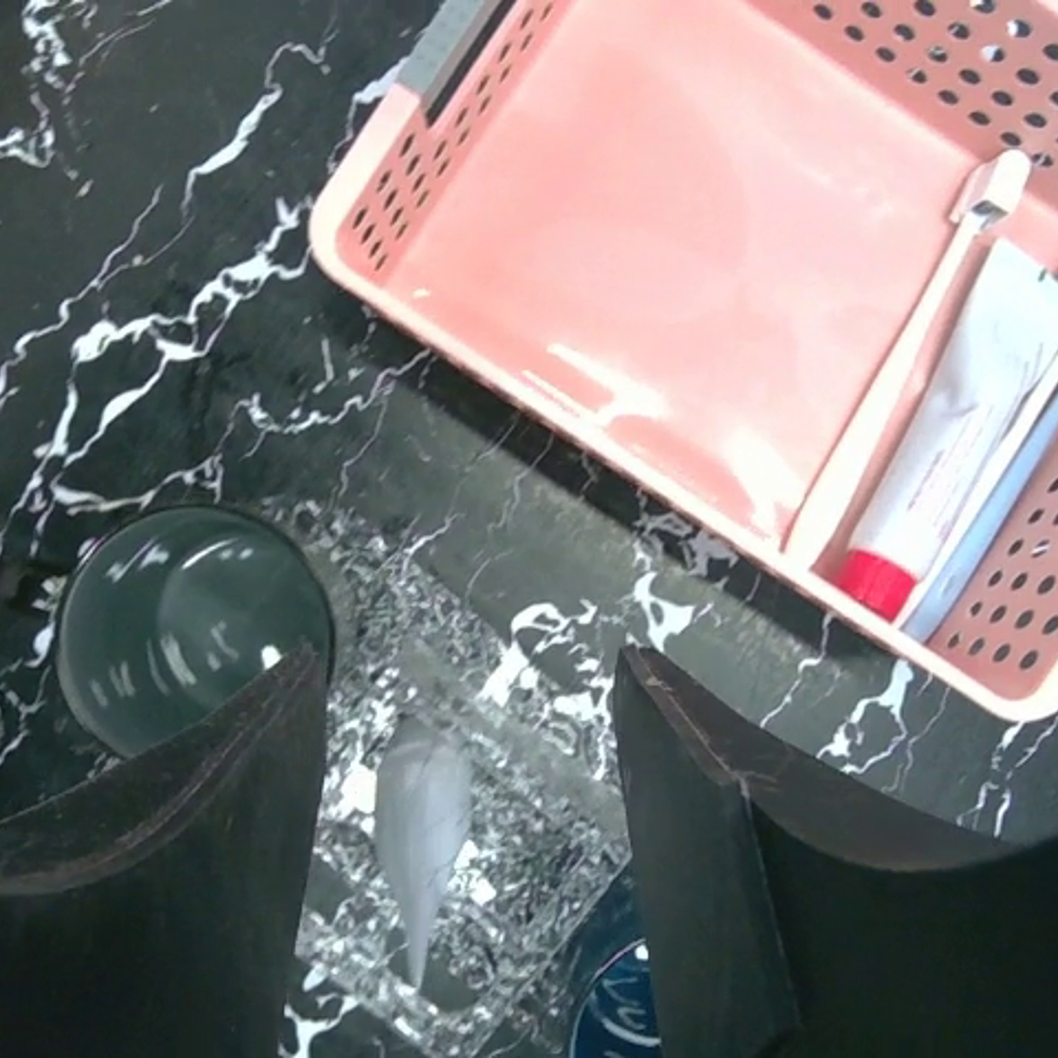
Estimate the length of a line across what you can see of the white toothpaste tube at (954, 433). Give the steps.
Physical size: about 3.1 cm
Opposite edges: (915, 414), (990, 452)
Size in pixels = sqrt((990 - 915)^2 + (452 - 414)^2) = 84 px
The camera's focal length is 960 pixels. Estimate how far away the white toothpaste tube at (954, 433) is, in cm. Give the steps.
Distance = focal length * physical size / size in pixels = 960 * 3.1 / 84 = 35.4 cm
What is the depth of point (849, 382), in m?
0.392
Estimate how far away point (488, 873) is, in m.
0.379
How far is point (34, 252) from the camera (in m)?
0.394
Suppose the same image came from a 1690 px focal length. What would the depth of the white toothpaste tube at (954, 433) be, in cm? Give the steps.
Distance = focal length * physical size / size in pixels = 1690 * 3.1 / 84 = 62.4 cm
